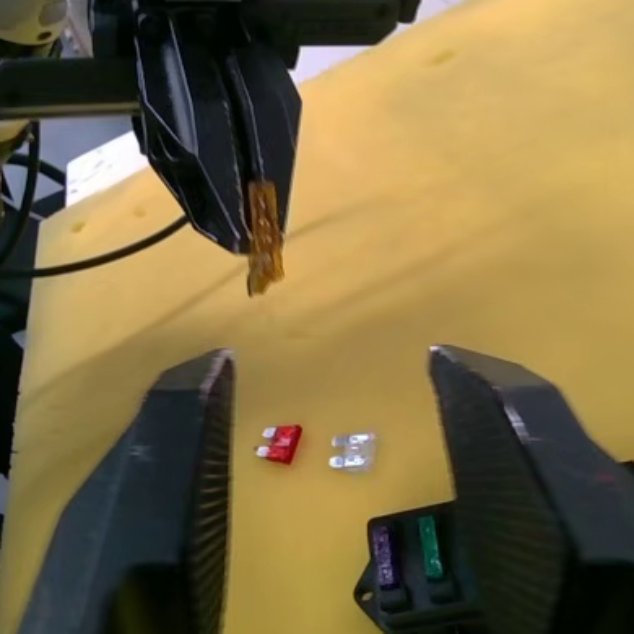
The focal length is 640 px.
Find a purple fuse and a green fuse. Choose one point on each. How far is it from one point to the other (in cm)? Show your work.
Purple fuse: pixel (379, 534), depth ≈ 21.1 cm
Green fuse: pixel (429, 542), depth ≈ 20.3 cm
Gap in the image plane ≈ 1.5 cm
Depth gap = 21.1 - 20.3 = 0.8 cm
Distance = √(gap in the image plane² + depth gap²) = √(1.5² + 0.8²) = 1.7 cm
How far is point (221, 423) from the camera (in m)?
0.08
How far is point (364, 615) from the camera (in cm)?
21.8
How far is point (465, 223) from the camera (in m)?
0.33
